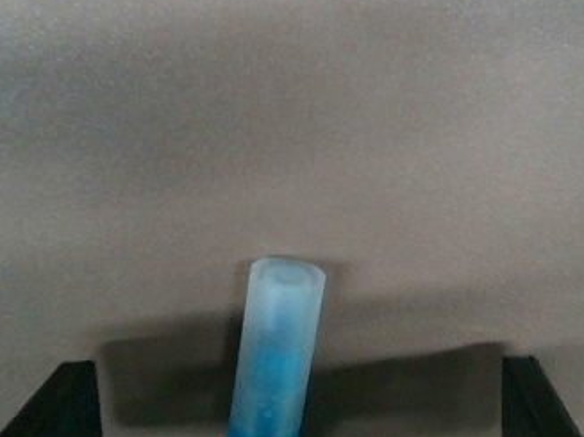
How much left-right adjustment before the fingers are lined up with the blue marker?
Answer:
Left 0.2 in.
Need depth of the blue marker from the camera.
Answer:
5.5 in.
